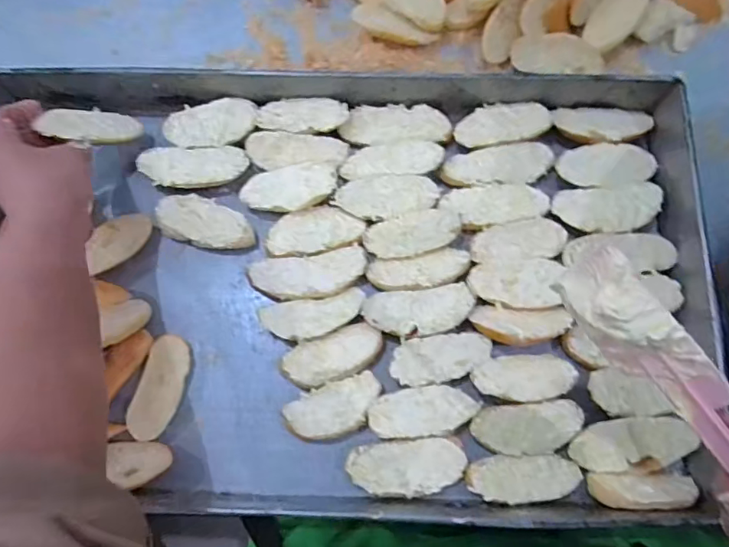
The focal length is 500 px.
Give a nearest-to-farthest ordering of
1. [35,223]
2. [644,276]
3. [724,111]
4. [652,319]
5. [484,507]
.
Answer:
[652,319]
[35,223]
[484,507]
[644,276]
[724,111]

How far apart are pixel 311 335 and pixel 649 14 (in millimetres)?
460

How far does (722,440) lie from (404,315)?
232mm

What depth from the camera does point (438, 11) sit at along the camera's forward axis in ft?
1.649

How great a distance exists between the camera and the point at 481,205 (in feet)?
1.499

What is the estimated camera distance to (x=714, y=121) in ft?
1.613

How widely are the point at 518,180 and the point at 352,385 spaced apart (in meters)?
0.237

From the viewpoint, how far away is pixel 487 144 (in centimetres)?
46.5

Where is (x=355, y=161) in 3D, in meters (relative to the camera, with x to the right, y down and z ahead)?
(-0.008, -0.102, 0.468)

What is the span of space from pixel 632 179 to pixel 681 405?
259 millimetres

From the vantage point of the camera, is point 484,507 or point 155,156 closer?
point 484,507

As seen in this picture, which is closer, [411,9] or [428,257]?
[428,257]

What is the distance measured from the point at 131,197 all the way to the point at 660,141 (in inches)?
19.42

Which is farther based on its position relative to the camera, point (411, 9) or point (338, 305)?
point (411, 9)

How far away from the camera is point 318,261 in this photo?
0.441 meters

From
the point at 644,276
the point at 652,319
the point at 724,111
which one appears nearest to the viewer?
the point at 652,319

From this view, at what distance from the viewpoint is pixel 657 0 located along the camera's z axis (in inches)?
20.23

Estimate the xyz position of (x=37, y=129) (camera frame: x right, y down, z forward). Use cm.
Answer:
(-27.0, -11.8, 42.2)

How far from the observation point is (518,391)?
0.398m

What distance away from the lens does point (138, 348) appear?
42.9 cm

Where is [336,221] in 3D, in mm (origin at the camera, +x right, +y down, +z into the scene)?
(-25, -46, 454)

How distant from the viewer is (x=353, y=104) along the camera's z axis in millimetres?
477

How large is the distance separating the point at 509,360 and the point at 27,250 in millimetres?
360
